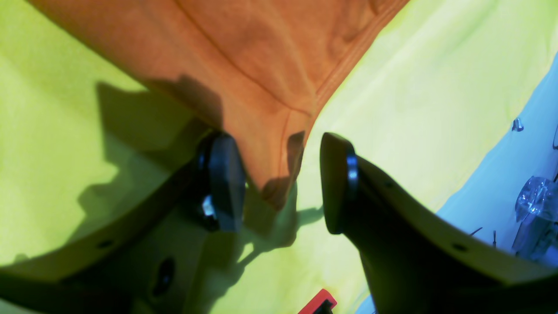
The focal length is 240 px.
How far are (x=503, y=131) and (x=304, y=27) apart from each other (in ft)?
1.04

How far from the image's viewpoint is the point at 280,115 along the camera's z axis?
0.354 feet

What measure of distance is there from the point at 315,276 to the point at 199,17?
0.644 ft

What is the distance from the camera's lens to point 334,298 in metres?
0.22

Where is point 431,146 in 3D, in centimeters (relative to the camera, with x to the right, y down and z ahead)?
(13.7, -1.0, 21.6)

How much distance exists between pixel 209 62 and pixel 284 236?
11.9 cm

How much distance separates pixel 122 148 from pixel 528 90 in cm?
40.2

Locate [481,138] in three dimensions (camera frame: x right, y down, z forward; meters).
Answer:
(0.224, -0.021, 0.263)

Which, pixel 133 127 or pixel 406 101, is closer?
pixel 133 127

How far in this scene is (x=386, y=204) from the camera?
70mm

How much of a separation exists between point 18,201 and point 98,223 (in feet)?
0.09

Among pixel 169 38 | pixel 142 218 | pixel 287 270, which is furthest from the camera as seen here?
pixel 287 270

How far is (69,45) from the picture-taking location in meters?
0.08

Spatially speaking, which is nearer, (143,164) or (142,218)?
(142,218)

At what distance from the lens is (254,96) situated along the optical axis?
0.10 metres

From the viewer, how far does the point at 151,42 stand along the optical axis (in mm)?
84

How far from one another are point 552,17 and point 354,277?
12.74 inches

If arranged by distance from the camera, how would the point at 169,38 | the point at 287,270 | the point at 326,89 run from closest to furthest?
1. the point at 169,38
2. the point at 326,89
3. the point at 287,270

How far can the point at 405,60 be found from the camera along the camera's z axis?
6.09 inches

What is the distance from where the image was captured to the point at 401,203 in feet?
0.23

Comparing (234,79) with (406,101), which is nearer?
(234,79)

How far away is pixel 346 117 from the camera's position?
15.0cm

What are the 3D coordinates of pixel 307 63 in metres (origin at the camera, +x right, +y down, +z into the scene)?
(0.014, -0.046, 0.118)
